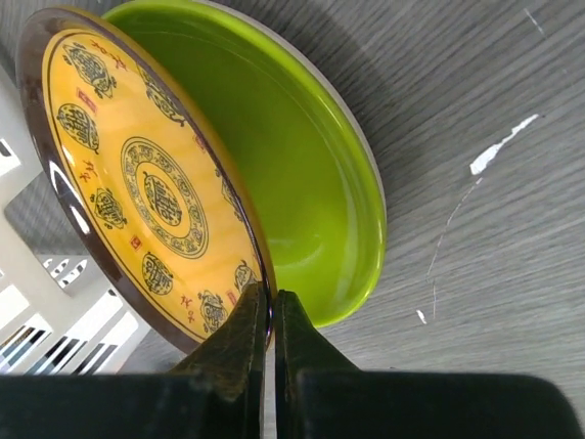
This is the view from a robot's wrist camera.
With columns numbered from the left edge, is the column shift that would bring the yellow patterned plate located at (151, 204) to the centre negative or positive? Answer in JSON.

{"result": "positive"}

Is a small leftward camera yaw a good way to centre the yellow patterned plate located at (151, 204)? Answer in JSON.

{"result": "yes"}

